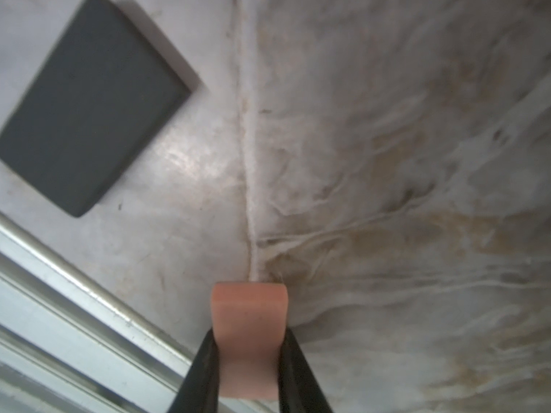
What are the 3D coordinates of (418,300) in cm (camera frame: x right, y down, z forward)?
(5.1, 3.2, 9.5)

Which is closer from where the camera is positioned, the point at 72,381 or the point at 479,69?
the point at 479,69

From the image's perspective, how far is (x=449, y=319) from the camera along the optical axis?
0.10m

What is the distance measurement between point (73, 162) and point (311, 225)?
0.219ft

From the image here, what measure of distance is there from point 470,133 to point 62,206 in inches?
4.36

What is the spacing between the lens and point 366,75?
64 mm

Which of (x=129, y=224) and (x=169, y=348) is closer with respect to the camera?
(x=129, y=224)

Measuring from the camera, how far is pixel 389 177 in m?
0.07

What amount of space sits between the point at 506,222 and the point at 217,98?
0.311 ft

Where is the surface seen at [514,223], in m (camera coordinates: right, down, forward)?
(0.074, 0.005, 0.086)

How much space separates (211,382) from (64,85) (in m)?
0.08

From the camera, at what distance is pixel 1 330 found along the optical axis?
8.5 centimetres

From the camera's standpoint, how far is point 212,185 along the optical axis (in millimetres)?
71

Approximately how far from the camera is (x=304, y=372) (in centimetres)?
7.3

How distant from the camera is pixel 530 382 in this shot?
4.71 inches

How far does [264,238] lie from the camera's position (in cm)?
7.9

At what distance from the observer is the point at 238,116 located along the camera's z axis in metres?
0.06

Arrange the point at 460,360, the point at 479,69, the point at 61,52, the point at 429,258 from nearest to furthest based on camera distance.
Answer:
the point at 61,52 → the point at 479,69 → the point at 429,258 → the point at 460,360

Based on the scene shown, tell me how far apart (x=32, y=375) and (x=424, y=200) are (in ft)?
0.54

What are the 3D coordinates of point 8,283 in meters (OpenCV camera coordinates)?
(-0.094, 0.025, 0.076)

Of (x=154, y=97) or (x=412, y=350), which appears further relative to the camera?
(x=412, y=350)

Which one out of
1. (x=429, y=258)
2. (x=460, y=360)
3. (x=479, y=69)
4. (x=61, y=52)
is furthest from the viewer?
(x=460, y=360)
